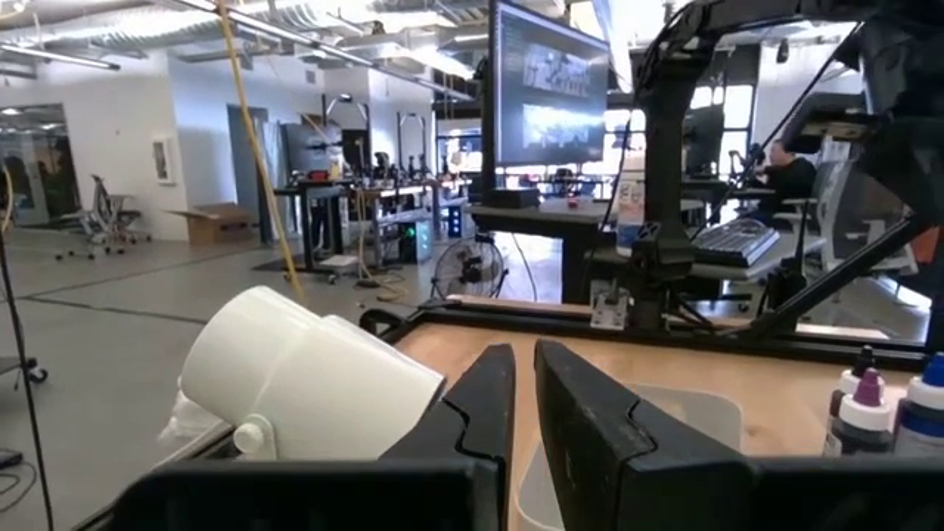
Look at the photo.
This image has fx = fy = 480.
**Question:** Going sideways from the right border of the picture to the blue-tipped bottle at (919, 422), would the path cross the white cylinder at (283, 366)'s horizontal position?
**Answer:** No.

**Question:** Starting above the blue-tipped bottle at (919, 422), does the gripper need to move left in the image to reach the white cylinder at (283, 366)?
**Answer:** Yes.

